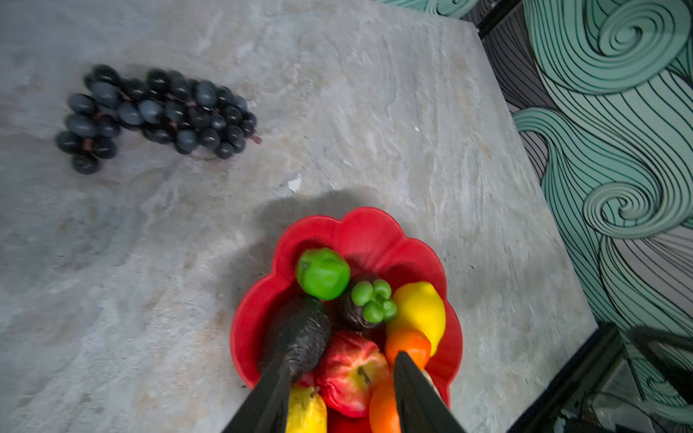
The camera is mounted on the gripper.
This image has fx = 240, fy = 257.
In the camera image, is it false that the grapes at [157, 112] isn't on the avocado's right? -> no
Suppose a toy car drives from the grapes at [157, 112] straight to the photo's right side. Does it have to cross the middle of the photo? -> yes
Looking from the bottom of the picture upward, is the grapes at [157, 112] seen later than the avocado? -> yes
